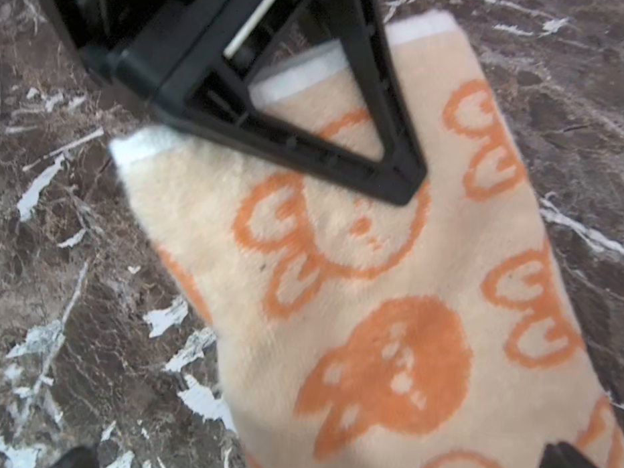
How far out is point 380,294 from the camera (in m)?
0.146

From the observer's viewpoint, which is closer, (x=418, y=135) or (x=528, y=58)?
(x=418, y=135)

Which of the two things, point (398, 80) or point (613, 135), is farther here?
point (613, 135)

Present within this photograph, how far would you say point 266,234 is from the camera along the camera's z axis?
0.131 m

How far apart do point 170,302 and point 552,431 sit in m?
0.183

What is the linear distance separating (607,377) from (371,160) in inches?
6.54

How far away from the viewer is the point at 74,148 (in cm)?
30.6

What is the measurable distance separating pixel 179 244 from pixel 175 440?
0.122 meters

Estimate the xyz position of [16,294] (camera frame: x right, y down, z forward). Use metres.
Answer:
(-0.163, 0.031, 0.253)

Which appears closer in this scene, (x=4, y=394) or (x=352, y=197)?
(x=352, y=197)

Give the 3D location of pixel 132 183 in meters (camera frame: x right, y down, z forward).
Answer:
(-0.048, -0.013, 0.120)

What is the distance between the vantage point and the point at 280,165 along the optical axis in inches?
4.66

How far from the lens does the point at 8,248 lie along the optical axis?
0.882ft

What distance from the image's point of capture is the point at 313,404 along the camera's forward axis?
0.135 m

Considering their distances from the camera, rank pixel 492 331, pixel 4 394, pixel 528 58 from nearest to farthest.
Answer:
pixel 492 331
pixel 4 394
pixel 528 58

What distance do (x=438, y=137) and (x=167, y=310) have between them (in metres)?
0.166

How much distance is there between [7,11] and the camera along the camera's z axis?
395 millimetres

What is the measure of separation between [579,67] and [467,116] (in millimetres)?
229

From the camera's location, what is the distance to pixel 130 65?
0.291 feet

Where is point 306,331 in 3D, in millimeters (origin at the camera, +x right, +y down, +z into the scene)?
(-1, 27, 135)

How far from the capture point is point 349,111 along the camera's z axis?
13.2 cm

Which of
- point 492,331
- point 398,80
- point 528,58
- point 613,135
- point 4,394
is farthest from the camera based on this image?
point 528,58

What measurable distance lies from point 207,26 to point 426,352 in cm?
10.8
